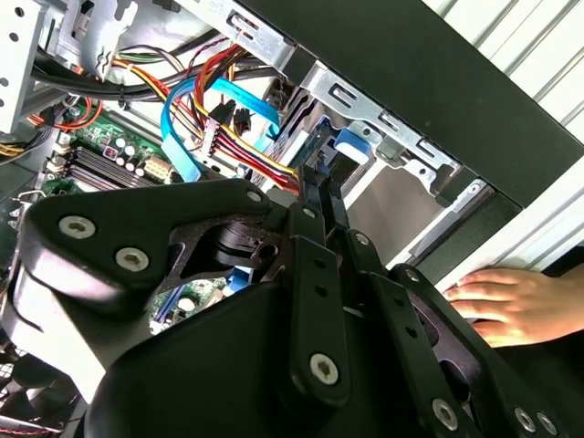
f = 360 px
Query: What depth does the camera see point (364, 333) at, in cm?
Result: 9.0 centimetres.
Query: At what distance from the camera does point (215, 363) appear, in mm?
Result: 65 millimetres.
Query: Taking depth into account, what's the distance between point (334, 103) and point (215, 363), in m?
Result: 0.116 metres.
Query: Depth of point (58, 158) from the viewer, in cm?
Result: 30.1 centimetres.
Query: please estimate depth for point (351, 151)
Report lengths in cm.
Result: 16.8 centimetres.
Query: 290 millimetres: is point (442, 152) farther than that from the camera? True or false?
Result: False.
